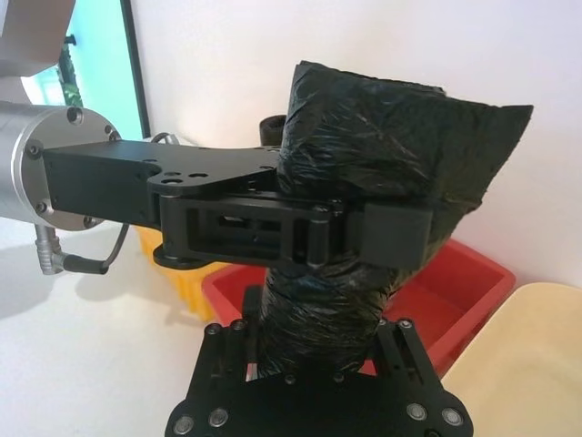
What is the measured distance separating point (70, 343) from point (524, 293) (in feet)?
1.36

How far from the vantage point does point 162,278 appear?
0.40 meters

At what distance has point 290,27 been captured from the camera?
46.1cm

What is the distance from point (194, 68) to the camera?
0.66 metres

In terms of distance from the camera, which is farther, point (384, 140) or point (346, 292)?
point (346, 292)

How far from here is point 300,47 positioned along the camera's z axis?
46.1 centimetres

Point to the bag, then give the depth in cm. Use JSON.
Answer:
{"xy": [365, 118], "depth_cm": 9.5}

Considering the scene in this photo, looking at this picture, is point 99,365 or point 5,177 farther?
point 99,365

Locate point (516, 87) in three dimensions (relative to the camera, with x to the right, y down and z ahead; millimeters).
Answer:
(191, -111, 302)

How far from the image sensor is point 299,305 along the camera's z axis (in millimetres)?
124

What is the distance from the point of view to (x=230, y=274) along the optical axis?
0.32m

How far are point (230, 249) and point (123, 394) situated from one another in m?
0.27

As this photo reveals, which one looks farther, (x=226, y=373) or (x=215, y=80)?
(x=215, y=80)

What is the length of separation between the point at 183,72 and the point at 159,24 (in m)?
0.11

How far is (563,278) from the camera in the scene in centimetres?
32.4

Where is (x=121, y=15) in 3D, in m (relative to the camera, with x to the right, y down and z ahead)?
(-0.378, -0.450, 0.782)

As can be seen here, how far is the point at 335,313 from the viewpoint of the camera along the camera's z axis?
0.402 feet

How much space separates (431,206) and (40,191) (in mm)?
152
